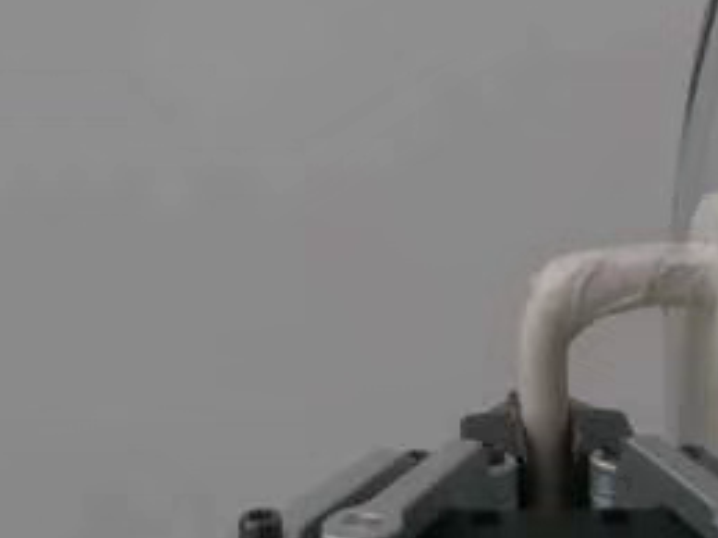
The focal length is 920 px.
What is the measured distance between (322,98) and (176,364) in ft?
0.608

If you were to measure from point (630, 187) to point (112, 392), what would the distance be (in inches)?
13.40

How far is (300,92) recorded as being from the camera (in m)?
0.556

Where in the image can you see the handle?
[572, 311]

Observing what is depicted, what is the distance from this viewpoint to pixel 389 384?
56.5cm

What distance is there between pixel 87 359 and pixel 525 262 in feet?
0.900

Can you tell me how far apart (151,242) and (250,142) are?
0.282 feet

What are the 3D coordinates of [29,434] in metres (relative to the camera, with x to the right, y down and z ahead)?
(-0.199, 0.100, 0.599)

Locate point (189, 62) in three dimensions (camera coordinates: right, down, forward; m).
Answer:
(-0.100, -0.125, 0.562)

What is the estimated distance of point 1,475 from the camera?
23.78 inches

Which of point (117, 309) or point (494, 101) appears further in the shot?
point (117, 309)

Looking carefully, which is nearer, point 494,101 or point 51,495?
point 494,101

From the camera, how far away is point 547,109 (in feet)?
1.763

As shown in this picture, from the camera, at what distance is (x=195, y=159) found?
56.8 cm

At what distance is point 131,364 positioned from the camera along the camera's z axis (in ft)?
1.922

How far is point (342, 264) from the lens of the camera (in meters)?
0.562

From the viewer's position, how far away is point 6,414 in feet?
1.968
